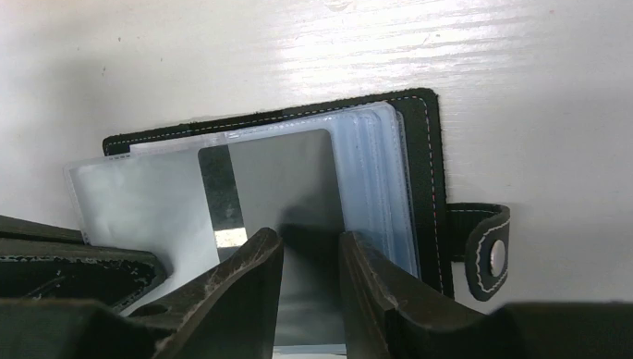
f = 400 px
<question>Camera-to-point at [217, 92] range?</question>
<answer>Around 17.0 centimetres</answer>
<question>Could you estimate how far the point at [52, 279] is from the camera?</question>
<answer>Around 14.5 centimetres</answer>
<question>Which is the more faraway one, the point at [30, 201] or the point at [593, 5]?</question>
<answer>The point at [30, 201]</answer>
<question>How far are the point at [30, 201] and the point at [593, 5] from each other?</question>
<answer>Around 28.3 centimetres</answer>
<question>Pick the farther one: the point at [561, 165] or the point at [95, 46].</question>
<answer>The point at [95, 46]</answer>
